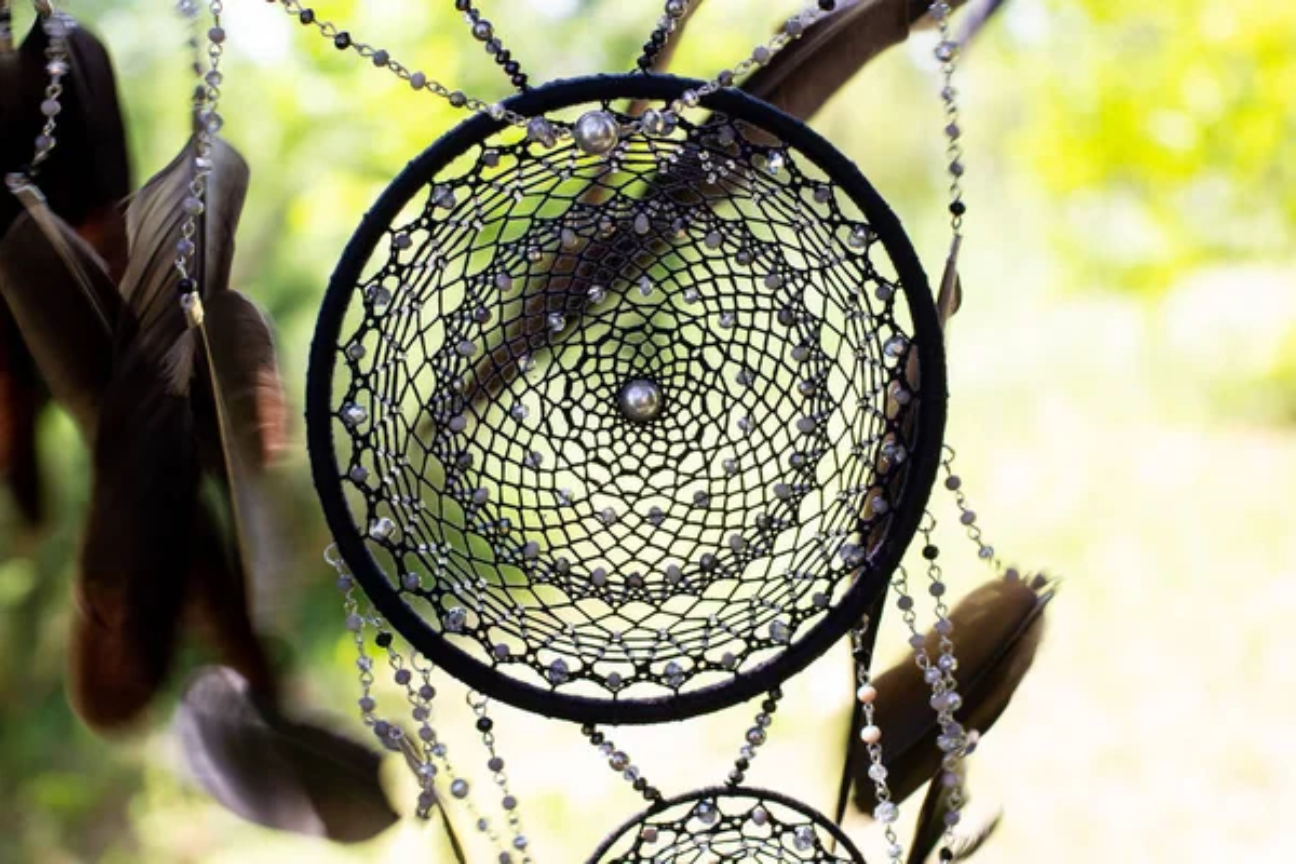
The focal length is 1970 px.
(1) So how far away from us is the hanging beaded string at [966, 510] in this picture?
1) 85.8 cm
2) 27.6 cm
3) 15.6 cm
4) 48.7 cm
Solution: 4
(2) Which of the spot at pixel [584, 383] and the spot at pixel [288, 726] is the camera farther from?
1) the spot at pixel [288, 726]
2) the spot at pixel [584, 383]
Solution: 1
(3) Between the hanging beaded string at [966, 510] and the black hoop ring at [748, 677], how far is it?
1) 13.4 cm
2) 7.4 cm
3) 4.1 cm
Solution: 2
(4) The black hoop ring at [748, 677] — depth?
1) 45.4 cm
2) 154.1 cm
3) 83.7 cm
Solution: 1
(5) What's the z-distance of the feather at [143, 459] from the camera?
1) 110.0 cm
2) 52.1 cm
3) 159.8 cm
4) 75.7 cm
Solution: 2
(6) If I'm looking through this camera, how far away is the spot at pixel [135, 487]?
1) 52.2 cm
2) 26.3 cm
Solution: 1
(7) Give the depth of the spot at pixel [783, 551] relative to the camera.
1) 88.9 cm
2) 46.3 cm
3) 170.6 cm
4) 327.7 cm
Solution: 2
